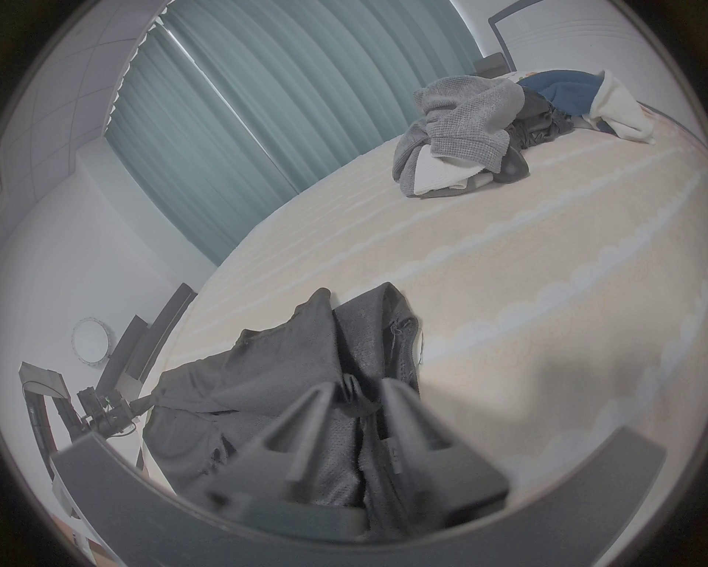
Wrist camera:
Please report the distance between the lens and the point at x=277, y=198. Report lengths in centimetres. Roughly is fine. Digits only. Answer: 151
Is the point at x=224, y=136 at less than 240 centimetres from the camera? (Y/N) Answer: Y
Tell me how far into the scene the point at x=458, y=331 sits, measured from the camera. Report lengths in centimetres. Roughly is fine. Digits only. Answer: 11
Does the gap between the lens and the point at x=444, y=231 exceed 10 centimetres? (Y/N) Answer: Y
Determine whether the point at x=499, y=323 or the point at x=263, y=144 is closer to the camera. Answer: point at x=499, y=323
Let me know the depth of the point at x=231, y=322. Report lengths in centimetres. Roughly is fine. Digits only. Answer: 32
